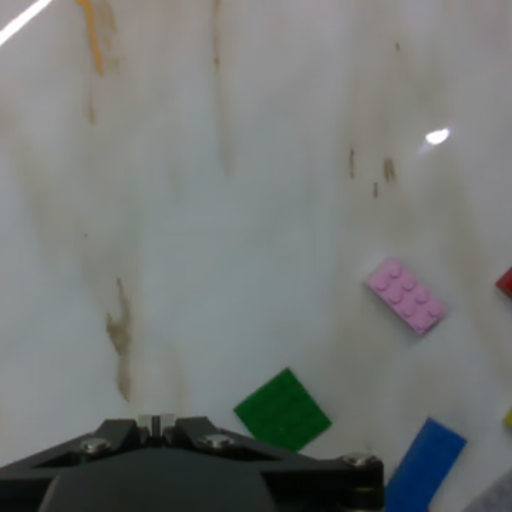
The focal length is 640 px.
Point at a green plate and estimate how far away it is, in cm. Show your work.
Pixel: (283, 407)
Endpoints: (260, 388), (304, 444)
Size in the image = sqrt((304 - 260)**2 + (444 - 388)**2) = 71 px
Physical size ~ 3.2 cm
Depth = focal length * physical size / size in the image = 640 * 3.2 / 71 = 28.8 cm
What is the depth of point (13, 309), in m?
0.300
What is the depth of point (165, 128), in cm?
29.5
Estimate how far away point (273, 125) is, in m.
0.293
